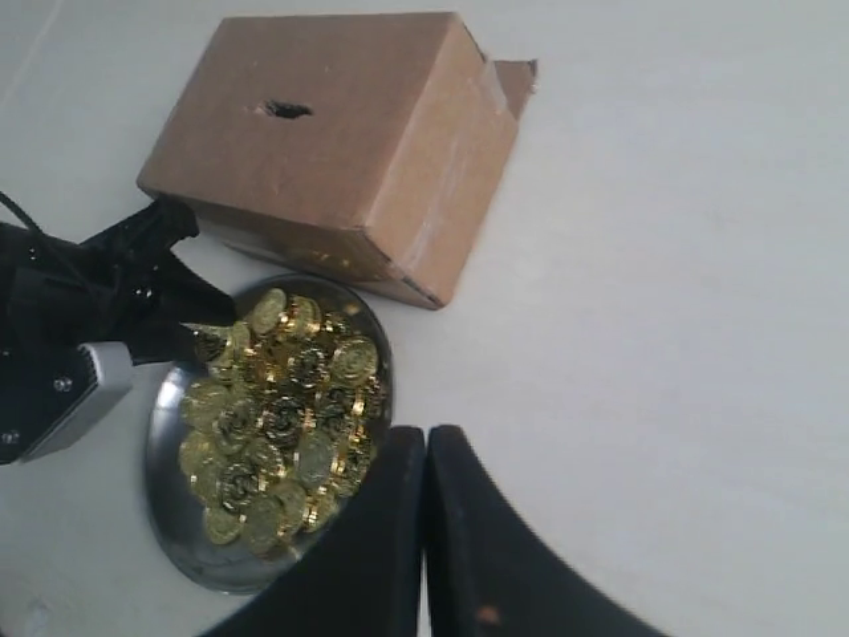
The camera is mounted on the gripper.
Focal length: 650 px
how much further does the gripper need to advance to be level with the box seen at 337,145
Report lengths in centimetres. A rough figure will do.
Roughly 26 centimetres.
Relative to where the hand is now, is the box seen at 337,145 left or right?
Left, as far as I can tell.
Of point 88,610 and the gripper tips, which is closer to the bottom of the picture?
Point 88,610 is closer to the bottom edge than the gripper tips.
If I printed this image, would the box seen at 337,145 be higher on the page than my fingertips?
Yes.
